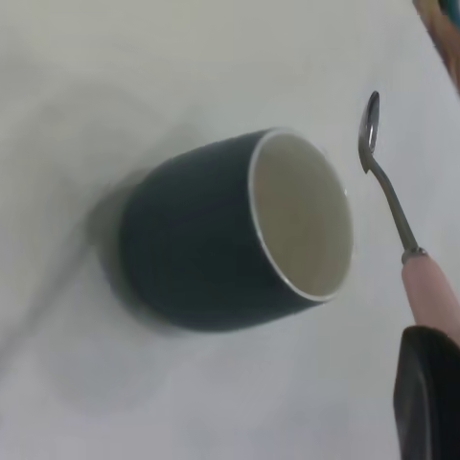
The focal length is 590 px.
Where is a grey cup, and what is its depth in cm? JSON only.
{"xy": [204, 236], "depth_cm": 25.5}
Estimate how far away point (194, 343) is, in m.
0.325
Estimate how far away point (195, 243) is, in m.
0.258
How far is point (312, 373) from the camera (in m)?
0.403
